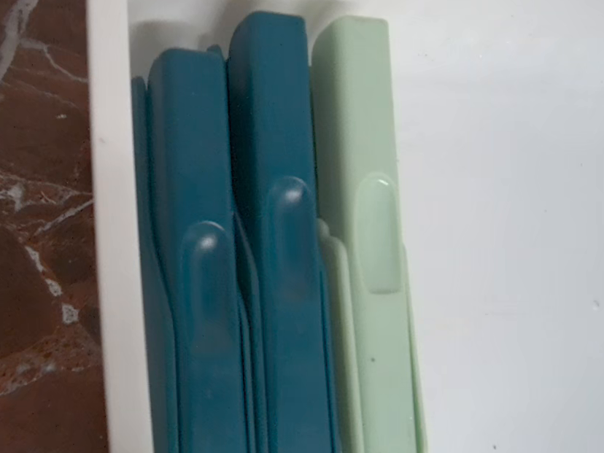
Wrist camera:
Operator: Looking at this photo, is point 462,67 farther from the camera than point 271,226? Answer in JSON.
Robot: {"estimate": true}
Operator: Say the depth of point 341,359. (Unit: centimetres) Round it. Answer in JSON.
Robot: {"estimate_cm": 16}
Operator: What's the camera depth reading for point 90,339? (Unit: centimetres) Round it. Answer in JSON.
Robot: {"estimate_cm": 15}
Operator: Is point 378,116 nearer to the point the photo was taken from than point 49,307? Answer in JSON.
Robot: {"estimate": false}
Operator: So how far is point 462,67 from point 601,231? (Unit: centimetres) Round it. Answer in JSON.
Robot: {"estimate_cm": 10}
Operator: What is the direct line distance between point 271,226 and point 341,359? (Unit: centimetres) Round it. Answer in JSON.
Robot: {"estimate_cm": 4}
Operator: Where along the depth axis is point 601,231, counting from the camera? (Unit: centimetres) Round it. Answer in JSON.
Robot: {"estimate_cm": 27}
